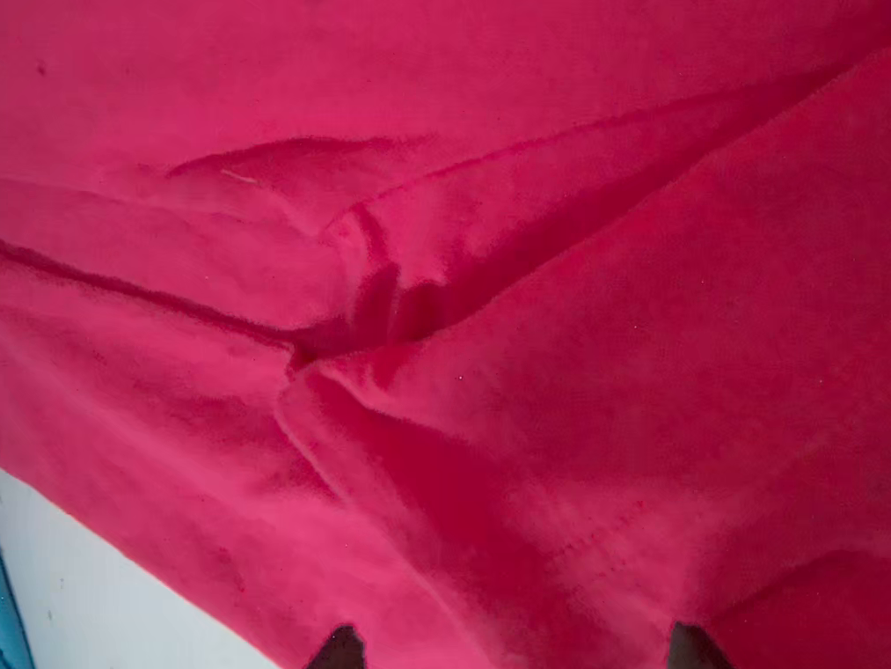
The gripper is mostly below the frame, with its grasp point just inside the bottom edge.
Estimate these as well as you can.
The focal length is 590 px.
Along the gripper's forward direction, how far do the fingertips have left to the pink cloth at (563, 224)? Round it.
~4 cm.
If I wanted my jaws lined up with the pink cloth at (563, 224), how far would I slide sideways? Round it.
1 cm right.
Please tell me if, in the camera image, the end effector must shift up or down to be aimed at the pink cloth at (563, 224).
Up.
